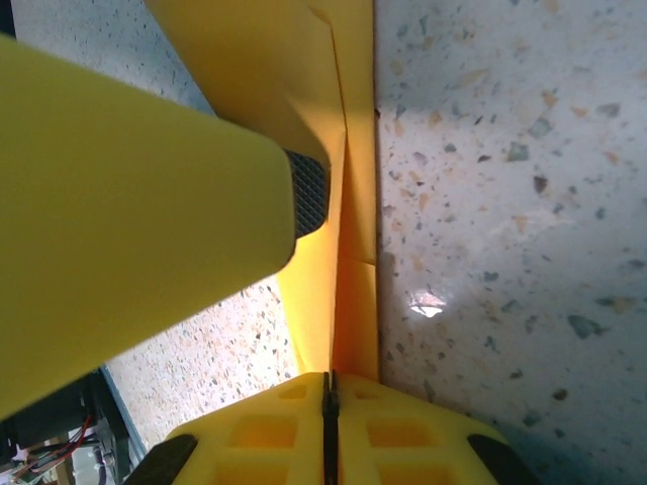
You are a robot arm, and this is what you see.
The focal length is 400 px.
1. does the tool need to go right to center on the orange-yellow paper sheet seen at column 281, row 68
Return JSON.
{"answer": false}
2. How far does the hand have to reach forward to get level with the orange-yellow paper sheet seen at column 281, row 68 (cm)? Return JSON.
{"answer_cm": 3.5}
